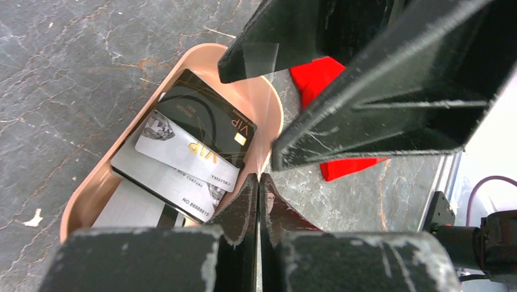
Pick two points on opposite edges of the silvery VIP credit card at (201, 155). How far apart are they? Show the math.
Physical size ≈ 8.5 cm
Endpoints: (143, 129), (238, 172)
Size in the image = sqrt((238 - 143)^2 + (172 - 129)^2) = 104 px
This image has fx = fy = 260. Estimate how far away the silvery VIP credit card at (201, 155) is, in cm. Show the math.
Distance from the camera = focal length * physical size / size in the image = 260 * 8.5 / 104 = 21.2 cm
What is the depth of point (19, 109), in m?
0.167
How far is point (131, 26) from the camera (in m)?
0.219
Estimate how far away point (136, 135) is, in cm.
19.0
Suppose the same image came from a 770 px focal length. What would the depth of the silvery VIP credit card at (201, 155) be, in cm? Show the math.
Distance from the camera = focal length * physical size / size in the image = 770 * 8.5 / 104 = 62.9 cm
